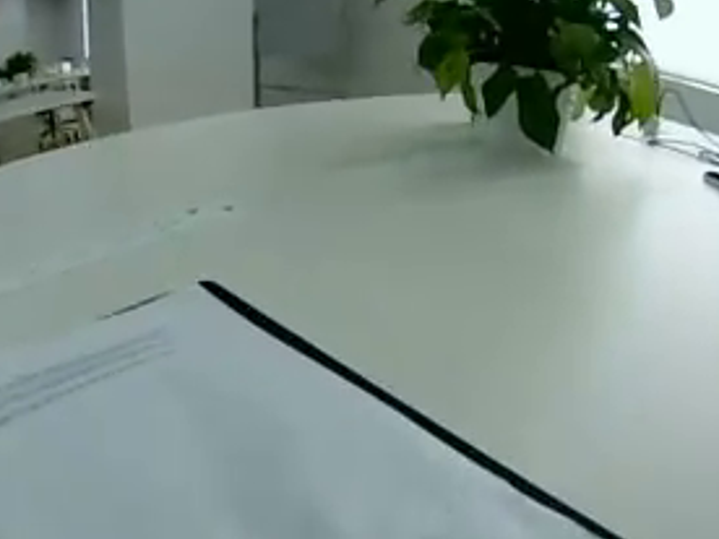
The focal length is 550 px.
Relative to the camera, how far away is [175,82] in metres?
2.57

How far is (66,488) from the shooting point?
17.4 centimetres

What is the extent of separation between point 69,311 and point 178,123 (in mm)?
740

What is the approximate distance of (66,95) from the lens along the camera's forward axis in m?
2.16

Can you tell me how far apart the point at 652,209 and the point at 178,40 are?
8.340 feet

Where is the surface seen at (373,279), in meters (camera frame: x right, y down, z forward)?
(0.009, 0.007, 0.360)

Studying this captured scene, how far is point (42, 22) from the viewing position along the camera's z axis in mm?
5228

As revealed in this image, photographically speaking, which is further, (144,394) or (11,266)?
(11,266)

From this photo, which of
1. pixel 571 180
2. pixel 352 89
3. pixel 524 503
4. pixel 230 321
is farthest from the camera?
pixel 352 89

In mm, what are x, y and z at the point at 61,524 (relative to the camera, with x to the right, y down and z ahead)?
(-107, 86, 158)

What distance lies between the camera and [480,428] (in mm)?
227

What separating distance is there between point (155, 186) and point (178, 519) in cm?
48.4

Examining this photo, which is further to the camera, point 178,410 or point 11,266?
point 11,266

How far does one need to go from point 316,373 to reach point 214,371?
0.157 ft

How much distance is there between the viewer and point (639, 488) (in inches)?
7.53

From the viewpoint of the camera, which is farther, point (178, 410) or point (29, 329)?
point (29, 329)

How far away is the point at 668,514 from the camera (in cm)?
17.7

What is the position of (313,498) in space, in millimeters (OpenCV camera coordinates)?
(-16, 78, 176)

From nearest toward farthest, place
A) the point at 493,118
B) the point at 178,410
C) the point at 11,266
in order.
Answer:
the point at 178,410
the point at 11,266
the point at 493,118

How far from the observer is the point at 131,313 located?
297 mm

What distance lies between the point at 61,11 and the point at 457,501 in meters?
7.09

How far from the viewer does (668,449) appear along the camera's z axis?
0.21 metres

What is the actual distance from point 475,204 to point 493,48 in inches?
11.35
